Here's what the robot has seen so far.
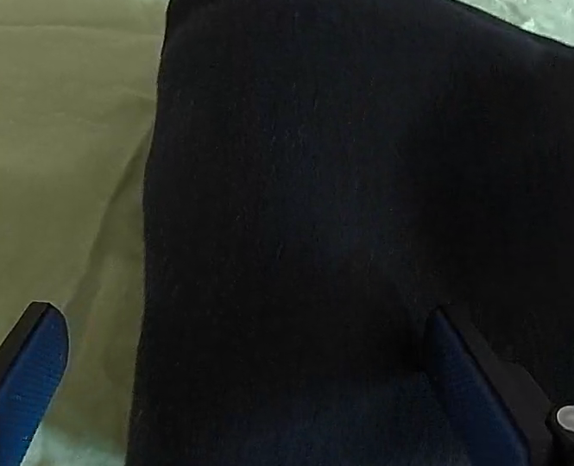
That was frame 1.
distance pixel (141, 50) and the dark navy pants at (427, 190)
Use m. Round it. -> 0.16
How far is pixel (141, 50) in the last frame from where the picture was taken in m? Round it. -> 0.23
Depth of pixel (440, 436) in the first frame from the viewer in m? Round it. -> 0.12
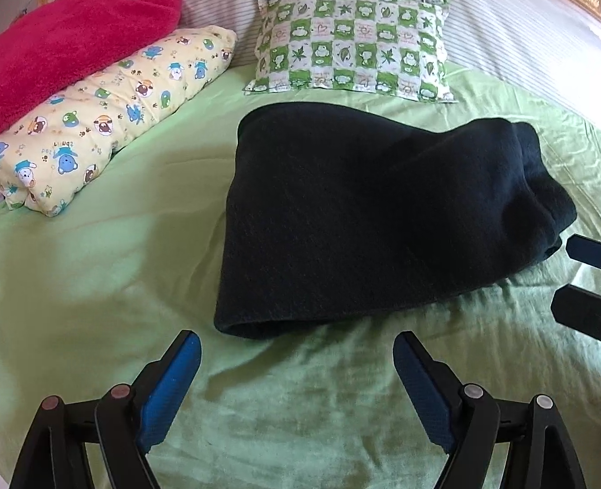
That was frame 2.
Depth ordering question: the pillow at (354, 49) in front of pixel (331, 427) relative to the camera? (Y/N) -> N
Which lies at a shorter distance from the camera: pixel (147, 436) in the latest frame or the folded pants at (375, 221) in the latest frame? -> pixel (147, 436) in the latest frame
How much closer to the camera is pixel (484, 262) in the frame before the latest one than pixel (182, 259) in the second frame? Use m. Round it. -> 0.05
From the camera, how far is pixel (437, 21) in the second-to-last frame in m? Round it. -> 0.15
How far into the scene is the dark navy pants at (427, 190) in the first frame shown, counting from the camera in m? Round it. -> 0.14
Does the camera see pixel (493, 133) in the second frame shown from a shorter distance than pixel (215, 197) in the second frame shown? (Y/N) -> Y
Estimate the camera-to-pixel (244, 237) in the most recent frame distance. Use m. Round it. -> 0.13
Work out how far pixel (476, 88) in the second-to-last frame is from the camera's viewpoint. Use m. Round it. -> 0.15
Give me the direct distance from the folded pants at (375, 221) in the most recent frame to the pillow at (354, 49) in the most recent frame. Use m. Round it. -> 0.38
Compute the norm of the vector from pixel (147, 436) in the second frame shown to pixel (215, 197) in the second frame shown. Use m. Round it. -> 0.20
